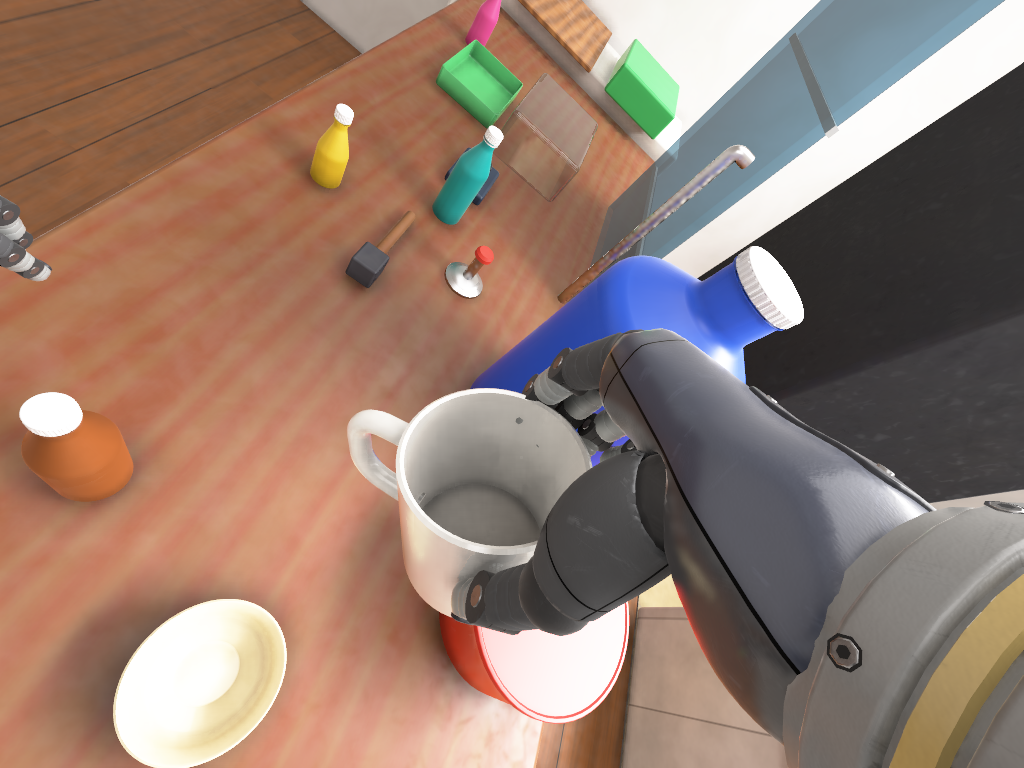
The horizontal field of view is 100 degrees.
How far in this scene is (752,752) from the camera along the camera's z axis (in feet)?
3.99

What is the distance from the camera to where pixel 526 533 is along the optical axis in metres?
0.23

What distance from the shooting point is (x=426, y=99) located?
1.09m

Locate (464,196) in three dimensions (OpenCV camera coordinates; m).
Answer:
(-0.098, -0.386, 0.885)

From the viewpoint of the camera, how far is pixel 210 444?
550 mm

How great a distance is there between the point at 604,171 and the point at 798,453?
1.63 meters

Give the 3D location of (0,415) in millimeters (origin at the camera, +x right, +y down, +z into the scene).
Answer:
(-543, 33, 457)

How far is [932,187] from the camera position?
3.173 ft

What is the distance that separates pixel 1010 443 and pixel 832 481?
51.20 inches

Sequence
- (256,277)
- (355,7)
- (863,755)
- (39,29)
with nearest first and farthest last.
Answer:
(863,755)
(256,277)
(39,29)
(355,7)

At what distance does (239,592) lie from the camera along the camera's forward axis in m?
0.51

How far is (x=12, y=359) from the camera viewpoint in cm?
47.9

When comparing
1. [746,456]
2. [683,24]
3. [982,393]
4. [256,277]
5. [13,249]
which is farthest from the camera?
[683,24]

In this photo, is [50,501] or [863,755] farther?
[50,501]

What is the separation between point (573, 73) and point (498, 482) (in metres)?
1.90

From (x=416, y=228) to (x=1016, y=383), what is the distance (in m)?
1.19

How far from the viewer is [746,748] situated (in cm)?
123.3

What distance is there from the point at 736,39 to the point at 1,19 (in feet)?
8.51

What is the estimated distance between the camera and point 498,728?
60.5 centimetres

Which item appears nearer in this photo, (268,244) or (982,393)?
(268,244)

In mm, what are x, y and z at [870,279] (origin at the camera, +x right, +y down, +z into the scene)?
(803, -234, 964)

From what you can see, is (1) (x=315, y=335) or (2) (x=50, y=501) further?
(1) (x=315, y=335)

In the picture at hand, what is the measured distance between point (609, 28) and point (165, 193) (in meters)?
2.02
